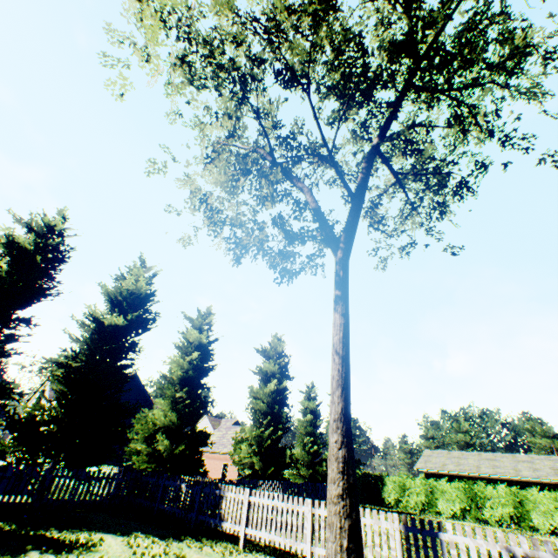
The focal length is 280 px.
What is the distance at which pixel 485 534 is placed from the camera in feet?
53.7

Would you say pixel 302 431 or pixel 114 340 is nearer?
pixel 114 340

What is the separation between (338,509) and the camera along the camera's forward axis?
20.0 ft

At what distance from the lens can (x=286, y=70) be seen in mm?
10750

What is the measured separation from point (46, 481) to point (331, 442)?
10.9m

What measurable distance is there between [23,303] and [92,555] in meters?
10.8

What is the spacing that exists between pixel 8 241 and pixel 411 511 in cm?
3570

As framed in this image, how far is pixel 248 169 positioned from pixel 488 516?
3261 centimetres

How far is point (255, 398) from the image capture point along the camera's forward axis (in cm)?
2623

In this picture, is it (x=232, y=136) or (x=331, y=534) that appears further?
(x=232, y=136)

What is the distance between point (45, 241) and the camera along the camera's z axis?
44.1ft

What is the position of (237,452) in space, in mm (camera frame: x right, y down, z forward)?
(-3460, 14534, 23312)

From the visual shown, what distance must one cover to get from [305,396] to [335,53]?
102 ft

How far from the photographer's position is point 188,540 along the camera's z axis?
886cm

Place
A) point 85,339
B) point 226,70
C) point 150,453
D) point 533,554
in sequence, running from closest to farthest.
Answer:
point 533,554
point 226,70
point 85,339
point 150,453

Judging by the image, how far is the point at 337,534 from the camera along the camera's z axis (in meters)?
5.86

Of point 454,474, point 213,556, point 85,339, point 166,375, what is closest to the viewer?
point 213,556

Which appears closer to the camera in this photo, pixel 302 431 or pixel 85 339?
pixel 85 339

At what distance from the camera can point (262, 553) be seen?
851 centimetres

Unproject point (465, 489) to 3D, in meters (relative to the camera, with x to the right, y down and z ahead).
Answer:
(16.55, 18.73, 24.81)

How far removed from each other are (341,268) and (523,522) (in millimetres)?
28247

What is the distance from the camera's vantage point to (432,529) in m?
6.41

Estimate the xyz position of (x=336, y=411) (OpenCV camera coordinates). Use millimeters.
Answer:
(1480, 3446, 7230)
